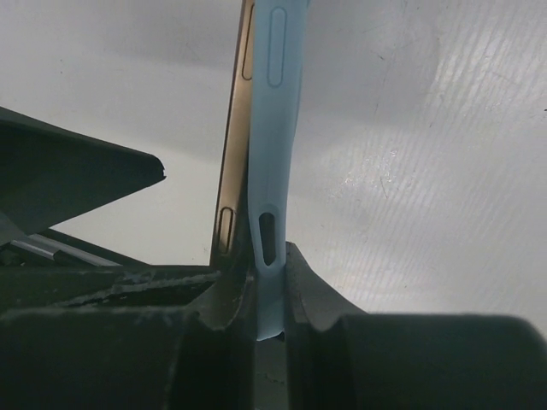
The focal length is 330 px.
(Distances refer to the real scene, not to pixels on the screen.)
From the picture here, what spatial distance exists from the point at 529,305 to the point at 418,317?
0.836 ft

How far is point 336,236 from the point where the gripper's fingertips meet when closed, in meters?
0.113

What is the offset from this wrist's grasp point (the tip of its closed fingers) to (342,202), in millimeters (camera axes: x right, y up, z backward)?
(50, 23, -88)

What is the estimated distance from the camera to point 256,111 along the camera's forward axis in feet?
0.299

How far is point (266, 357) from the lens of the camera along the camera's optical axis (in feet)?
1.118

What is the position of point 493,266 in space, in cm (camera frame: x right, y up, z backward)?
(14.7, -3.8, -22.1)

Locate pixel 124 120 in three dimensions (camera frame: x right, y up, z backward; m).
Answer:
(-0.121, 0.072, -0.266)

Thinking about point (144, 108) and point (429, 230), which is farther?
point (144, 108)

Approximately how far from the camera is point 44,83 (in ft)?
0.908

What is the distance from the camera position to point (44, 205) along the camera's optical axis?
143 millimetres

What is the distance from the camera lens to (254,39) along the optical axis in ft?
0.277

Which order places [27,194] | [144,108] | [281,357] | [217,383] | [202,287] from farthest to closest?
[281,357] → [144,108] → [27,194] → [202,287] → [217,383]

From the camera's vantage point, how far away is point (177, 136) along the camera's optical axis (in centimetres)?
25.7

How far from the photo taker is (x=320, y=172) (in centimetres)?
23.2

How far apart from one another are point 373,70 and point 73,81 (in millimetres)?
232

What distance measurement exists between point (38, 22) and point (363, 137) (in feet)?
0.850

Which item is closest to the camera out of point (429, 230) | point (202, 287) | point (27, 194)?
point (202, 287)

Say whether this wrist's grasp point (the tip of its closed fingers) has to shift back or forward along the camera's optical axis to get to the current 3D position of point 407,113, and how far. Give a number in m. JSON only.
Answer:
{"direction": "forward", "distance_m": 0.047}

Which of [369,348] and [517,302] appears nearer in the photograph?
[369,348]

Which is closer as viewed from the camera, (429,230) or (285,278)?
(285,278)

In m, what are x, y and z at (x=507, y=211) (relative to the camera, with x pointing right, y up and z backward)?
(0.143, -0.001, -0.202)

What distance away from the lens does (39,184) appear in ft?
0.449

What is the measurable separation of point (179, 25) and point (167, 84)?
0.135 feet

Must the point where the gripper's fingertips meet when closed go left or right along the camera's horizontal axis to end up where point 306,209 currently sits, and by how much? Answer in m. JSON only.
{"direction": "right", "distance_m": 0.025}

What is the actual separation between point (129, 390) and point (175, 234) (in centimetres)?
28.9

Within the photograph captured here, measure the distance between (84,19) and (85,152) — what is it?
0.527ft

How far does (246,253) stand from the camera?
0.120 m
